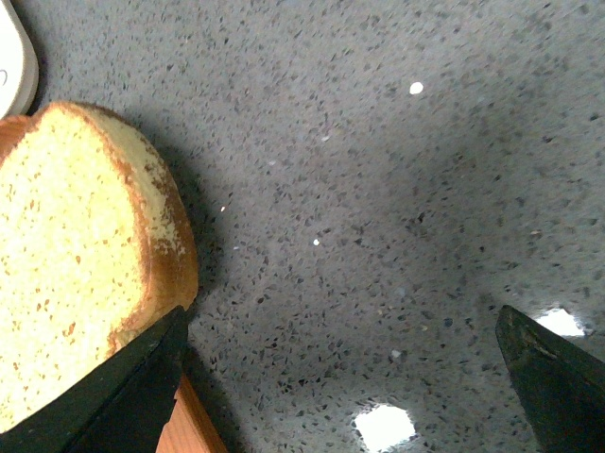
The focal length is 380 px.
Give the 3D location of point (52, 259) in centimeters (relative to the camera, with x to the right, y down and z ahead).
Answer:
(-9.3, 1.0, 13.8)

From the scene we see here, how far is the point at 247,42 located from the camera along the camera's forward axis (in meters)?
0.158

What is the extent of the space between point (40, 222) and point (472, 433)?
0.167m

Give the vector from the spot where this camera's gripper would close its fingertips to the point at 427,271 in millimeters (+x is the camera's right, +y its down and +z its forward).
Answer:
(32, -9, 21)

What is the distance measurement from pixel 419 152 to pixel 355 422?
9.3 centimetres

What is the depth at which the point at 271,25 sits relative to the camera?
0.507 feet

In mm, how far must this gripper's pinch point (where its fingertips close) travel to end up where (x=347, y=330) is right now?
32

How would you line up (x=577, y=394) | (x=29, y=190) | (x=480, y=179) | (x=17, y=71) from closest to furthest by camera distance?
(x=577, y=394)
(x=480, y=179)
(x=29, y=190)
(x=17, y=71)

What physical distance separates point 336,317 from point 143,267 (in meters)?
0.065

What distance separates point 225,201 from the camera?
0.501 ft

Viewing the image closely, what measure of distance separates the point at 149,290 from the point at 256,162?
6.4 centimetres

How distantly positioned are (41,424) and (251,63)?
0.461 feet

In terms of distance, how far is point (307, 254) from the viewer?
13.8 cm

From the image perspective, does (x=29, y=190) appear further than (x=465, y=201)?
Yes

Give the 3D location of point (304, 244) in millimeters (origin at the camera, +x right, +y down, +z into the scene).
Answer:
(1, 5, 138)

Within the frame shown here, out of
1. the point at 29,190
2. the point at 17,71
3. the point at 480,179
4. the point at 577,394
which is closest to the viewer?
the point at 577,394

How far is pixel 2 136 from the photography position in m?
0.196

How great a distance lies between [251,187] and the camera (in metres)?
0.149

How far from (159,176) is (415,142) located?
0.088m

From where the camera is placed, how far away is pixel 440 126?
0.126 metres

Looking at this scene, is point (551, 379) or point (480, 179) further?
point (480, 179)

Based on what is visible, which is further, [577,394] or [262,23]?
[262,23]

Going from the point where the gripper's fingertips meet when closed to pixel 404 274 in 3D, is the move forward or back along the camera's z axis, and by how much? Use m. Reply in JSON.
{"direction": "forward", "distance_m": 0.024}

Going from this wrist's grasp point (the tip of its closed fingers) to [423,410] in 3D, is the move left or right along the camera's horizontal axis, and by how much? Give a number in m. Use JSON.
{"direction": "right", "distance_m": 0.030}

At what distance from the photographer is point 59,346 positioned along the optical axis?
0.445 ft

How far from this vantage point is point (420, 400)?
0.388 feet

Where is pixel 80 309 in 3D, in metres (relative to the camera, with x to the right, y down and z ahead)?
(-0.077, 0.027, 0.130)
